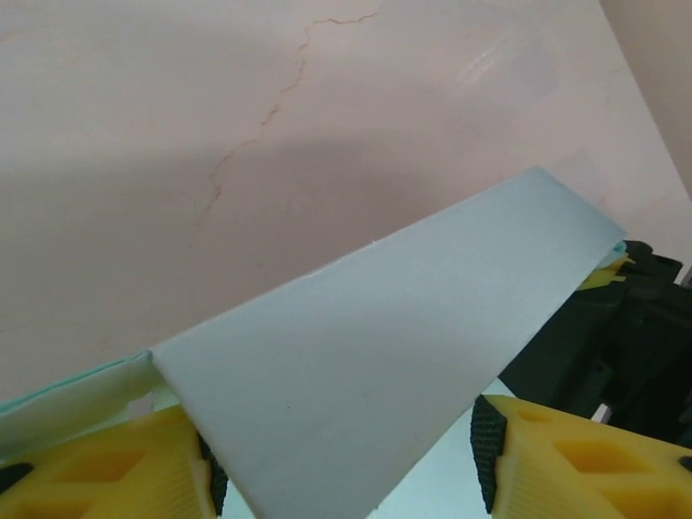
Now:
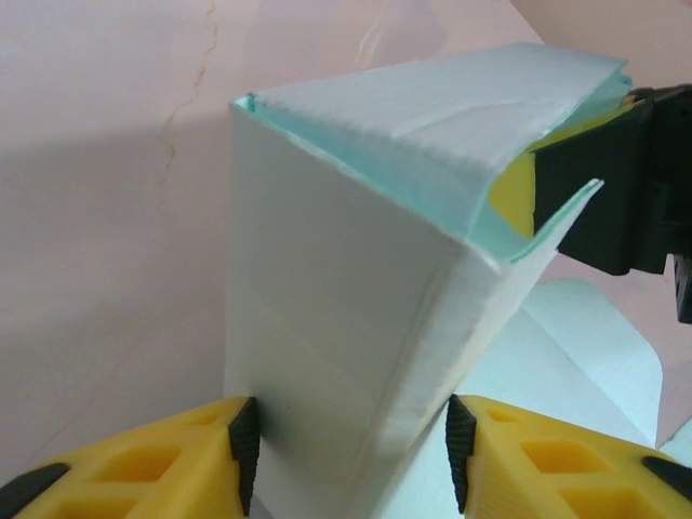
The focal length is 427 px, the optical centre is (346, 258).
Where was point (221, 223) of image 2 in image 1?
[242, 277]
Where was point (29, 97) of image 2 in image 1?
[101, 116]
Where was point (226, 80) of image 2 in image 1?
[295, 123]
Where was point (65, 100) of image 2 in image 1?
[133, 122]
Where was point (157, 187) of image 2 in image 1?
[191, 228]
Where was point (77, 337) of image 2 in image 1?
[70, 370]
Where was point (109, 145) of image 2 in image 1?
[160, 176]
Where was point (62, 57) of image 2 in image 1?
[144, 78]
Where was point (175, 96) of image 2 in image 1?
[239, 134]
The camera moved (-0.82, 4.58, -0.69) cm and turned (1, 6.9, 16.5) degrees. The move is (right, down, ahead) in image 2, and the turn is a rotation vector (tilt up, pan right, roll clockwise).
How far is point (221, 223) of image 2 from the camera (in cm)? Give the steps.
Same point in image 1: (242, 277)
Lens distortion: small
Without the rotation = (242, 277) rotated by (-1, -6.9, -16.5) degrees = (197, 323)
Parallax in y = 323 - 223 = 100 px
Pixels from centre = 323 - 258 = 65 px
Depth = (focal length * move down - pixels from centre * move ahead) / parallax = (427 * 4.58 - 65 * (-0.69)) / 100 = (1955.66 - (-44.85)) / 100 = 2000.51 / 100 = 20.0 cm
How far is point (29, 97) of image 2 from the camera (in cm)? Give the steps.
Same point in image 1: (101, 116)
Lens distortion: small
Without the rotation = (101, 116) rotated by (-1, -6.9, -16.5) degrees = (-4, 201)
Parallax in y = 201 - 97 = 104 px
Pixels from centre = 201 - 258 = -57 px
Depth = (focal length * move down - pixels from centre * move ahead) / parallax = (427 * 4.58 - (-57) * (-0.69)) / 104 = (1955.66 - 39.33) / 104 = 1916.33 / 104 = 18.4 cm
